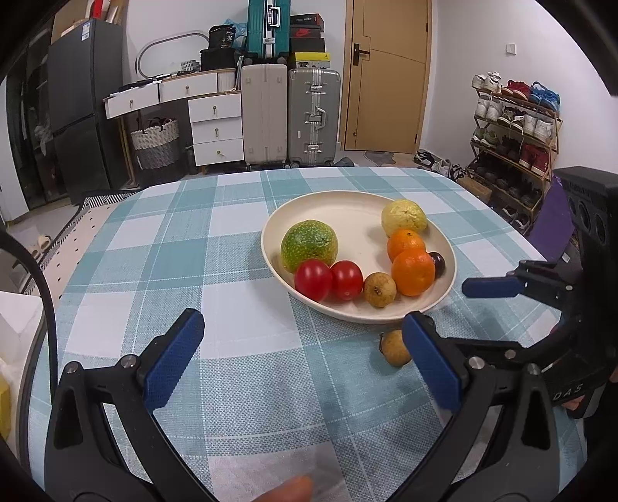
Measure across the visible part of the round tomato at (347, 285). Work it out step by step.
True size ≈ 3.3 cm
Endpoints: (346, 260), (349, 299)
Apparent size = √((349 − 346)² + (299 − 260)²) = 39 px
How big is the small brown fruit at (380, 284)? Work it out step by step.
True size ≈ 3.0 cm
Endpoints: (377, 307), (382, 272)
Apparent size = √((382 − 377)² + (307 − 272)²) = 35 px
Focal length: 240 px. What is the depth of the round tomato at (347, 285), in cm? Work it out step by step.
Distance = focal length × true size / apparent size = 240 × 3.3 / 39 = 20.3 cm
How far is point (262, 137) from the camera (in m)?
1.46
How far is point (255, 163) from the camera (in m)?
1.58
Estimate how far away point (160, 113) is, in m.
1.34
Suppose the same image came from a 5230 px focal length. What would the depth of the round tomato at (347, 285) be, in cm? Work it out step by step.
Distance = focal length × true size / apparent size = 5230 × 3.3 / 39 = 442.5 cm
